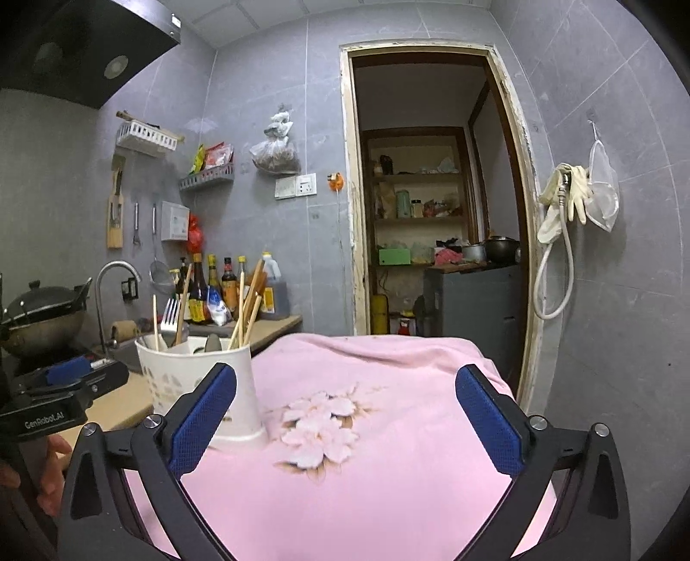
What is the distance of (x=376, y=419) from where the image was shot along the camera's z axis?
0.324 m

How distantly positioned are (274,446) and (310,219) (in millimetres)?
845

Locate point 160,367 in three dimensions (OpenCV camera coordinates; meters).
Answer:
(-0.212, 0.093, 0.247)

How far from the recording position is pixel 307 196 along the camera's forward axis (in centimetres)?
97.5

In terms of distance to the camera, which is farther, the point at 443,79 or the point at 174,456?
the point at 443,79

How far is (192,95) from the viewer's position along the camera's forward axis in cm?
92.3

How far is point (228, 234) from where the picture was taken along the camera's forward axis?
1062mm

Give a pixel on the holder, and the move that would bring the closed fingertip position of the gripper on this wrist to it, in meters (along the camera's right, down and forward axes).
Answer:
(190, 380), offset (-0.167, 0.064, 0.113)

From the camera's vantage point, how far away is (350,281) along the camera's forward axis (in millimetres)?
981

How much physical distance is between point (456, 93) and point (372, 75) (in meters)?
0.651

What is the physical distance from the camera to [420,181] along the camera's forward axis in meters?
2.122

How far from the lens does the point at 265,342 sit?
2.439ft

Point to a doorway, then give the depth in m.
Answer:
(431,216), 2.086 m

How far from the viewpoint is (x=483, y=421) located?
0.079 metres

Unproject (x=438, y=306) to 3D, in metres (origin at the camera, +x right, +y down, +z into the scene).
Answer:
(0.503, 0.095, 1.327)

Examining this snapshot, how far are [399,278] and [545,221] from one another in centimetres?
152.2

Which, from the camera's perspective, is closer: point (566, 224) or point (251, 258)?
point (566, 224)

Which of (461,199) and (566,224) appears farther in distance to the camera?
(461,199)

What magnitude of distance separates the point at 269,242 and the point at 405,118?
70.78 inches
